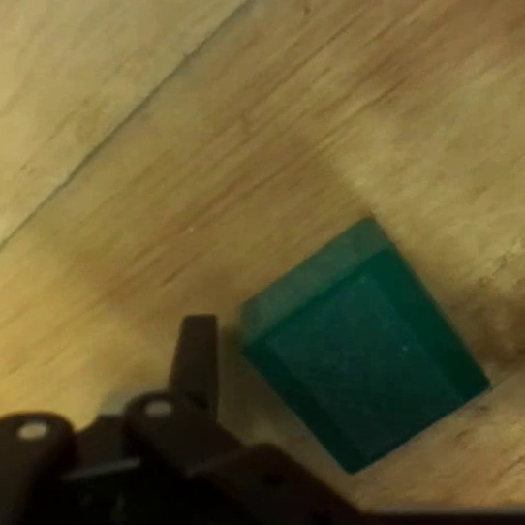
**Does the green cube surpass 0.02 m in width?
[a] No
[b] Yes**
b

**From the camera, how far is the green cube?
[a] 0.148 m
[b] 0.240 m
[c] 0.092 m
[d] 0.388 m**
a

